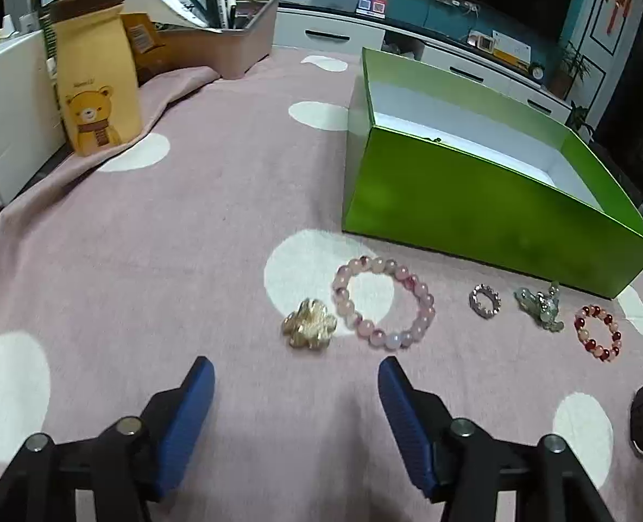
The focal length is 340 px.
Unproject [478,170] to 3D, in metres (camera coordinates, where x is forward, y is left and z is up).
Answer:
(0.161, -0.085, 0.049)

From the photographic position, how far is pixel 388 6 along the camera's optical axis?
159.9 cm

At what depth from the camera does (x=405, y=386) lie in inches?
3.87

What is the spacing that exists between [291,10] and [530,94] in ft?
5.082

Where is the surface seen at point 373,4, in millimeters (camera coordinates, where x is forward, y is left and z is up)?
(1440, -321, 1429)

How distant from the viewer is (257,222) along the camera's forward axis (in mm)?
200

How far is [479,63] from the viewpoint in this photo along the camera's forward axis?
5.159 feet

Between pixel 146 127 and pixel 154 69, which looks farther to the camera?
pixel 154 69

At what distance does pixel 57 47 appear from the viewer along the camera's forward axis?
0.496ft

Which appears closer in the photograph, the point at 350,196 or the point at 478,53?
the point at 350,196

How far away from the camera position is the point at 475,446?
0.067 meters

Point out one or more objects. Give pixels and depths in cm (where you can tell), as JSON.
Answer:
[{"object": "bear-printed yellow bag", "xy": [95, 79], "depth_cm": 18.0}, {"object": "small silver ring", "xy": [485, 301]}, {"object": "pink bead bracelet", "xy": [383, 303]}, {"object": "gold flower charm", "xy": [308, 331], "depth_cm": 14.6}]

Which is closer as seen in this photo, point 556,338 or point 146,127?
point 556,338

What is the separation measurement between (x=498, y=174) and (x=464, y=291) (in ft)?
0.245

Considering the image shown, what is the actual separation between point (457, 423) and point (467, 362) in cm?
9.6

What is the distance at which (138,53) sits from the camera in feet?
0.897

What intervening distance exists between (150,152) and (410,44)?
6.400 ft

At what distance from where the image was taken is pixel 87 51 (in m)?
0.162
